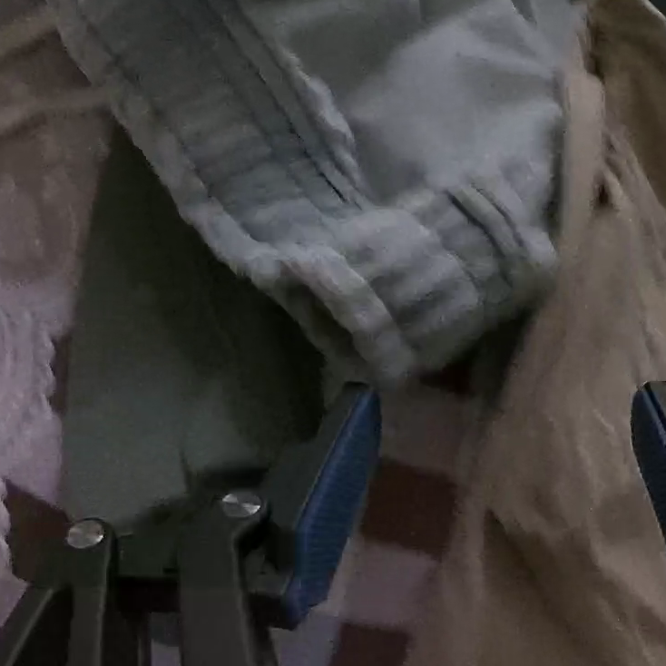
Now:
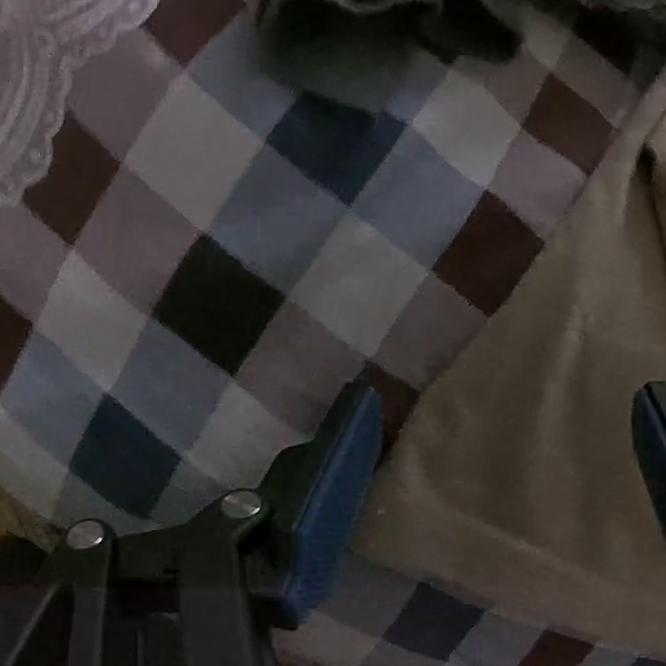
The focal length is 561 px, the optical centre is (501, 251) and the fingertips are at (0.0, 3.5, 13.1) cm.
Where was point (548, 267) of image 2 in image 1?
[422, 651]
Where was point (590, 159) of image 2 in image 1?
[438, 542]
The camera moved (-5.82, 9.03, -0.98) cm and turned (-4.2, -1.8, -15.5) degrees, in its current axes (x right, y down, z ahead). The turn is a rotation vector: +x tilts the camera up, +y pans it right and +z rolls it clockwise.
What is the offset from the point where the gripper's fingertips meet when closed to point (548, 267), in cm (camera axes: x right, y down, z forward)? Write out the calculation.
Same point in image 1: (422, 651)
Lens distortion: too large to triangulate
Depth by eye ≈ 14.7 cm
Right of the camera = (x − centre x) × depth / focal length = (548 − 501) × 14.7 / 561 = 1.2 cm
Down from the camera = (y − centre y) × depth / focal length = (267 − 251) × 14.7 / 561 = 0.4 cm
Offset = (right, down, depth) − fingertips = (1.2, 0.4, 14.7) − (0.0, 3.5, 13.1) = (1.2, -3.1, 1.6) cm
Would the fingertips close on that exact spot? no
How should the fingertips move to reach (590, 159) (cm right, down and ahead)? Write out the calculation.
Same point in image 1: (438, 542)
Lens distortion: too large to triangulate
Depth by eye ≈ 16.2 cm
Right of the camera = (x − centre x) × depth / focal length = (590 − 501) × 16.2 / 561 = 2.6 cm
Down from the camera = (y − centre y) × depth / focal length = (159 − 251) × 16.2 / 561 = -2.7 cm
Offset = (right, down, depth) − fingertips = (2.6, -2.7, 16.2) − (0.0, 3.5, 13.1) = (2.6, -6.2, 3.1) cm
Would the fingertips close on that exact spot? no
